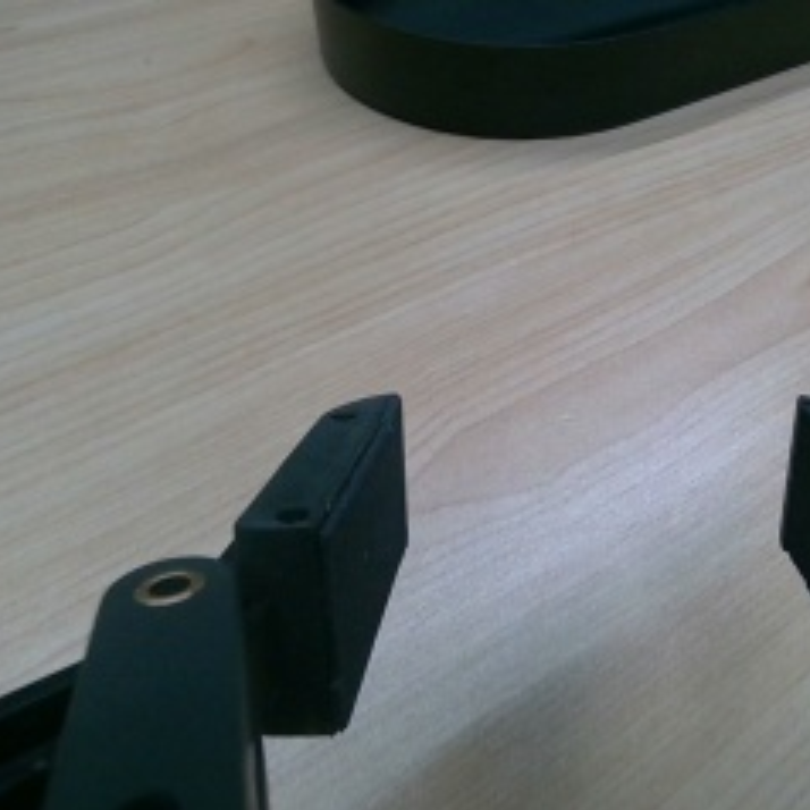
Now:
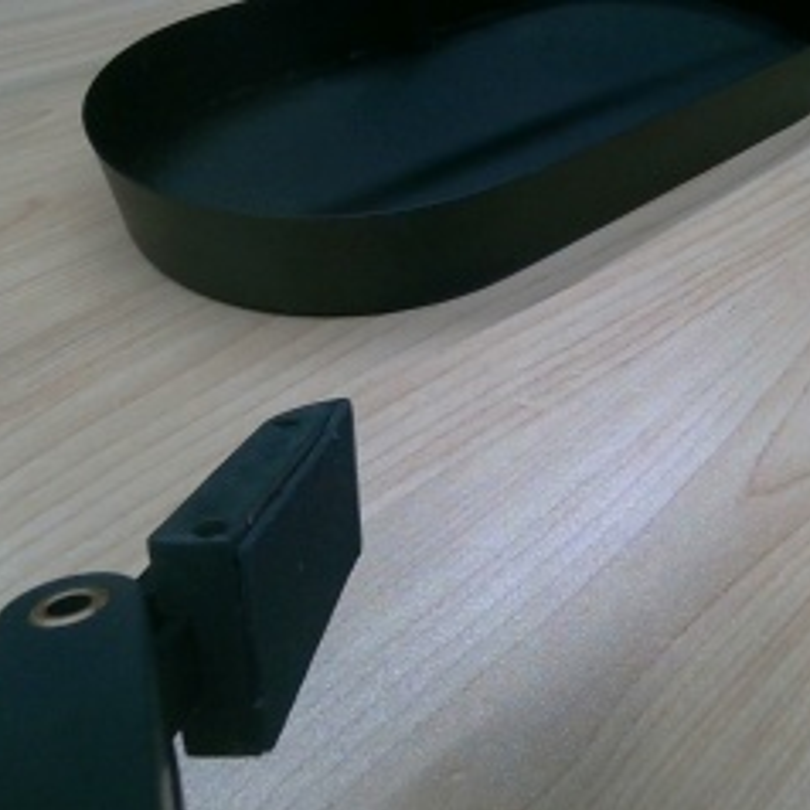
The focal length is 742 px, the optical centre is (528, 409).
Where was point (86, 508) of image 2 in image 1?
[303, 240]
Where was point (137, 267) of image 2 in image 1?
[332, 91]
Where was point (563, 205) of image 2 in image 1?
[683, 67]
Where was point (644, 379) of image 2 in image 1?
[736, 203]
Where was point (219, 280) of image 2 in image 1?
[402, 99]
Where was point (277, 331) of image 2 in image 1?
[443, 143]
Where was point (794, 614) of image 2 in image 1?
out of view
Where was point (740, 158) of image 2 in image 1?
out of view
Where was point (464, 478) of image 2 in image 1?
[585, 251]
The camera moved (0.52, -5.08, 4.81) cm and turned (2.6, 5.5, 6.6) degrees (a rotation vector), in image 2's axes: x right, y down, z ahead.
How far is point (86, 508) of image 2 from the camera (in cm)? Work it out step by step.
In image 1: (303, 240)
Lens distortion: small
With the camera's turn undone = (303, 240) rotated by (-2.6, -5.5, -6.6) degrees = (208, 301)
Shift in y = 301 - 508 = -207 px
Pixels from centre = 301 - 409 = -108 px
Depth = (focal length × move down - pixels from centre × move ahead) / shift = (742 × (-5.08) - (-108) × 4.81) / (-207) = (-3769.36 - (-519.48)) / (-207) = -3249.88 / (-207) = 15.7 cm
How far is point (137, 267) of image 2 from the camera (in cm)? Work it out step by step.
In image 1: (332, 91)
Lens distortion: small
With the camera's turn undone = (332, 91) rotated by (-2.6, -5.5, -6.6) degrees = (224, 149)
Shift in y = 149 - 267 = -118 px
Pixels from centre = 149 - 409 = -260 px
Depth = (focal length × move down - pixels from centre × move ahead) / shift = (742 × (-5.08) - (-260) × 4.81) / (-118) = (-3769.36 - (-1250.6)) / (-118) = -2518.76 / (-118) = 21.3 cm
